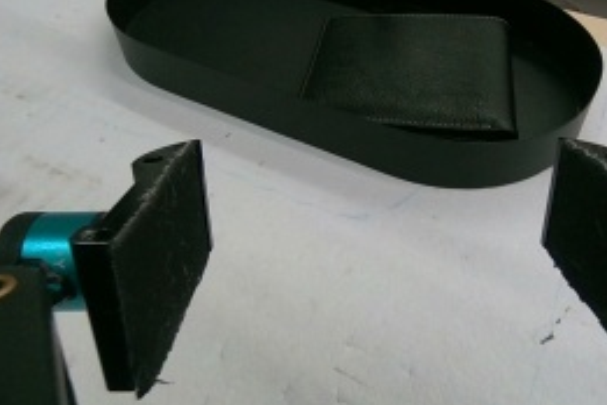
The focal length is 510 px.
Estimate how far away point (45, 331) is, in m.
0.06
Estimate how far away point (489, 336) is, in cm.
19.0
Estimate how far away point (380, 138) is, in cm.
23.1
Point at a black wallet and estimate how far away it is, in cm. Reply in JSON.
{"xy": [408, 68], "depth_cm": 27.5}
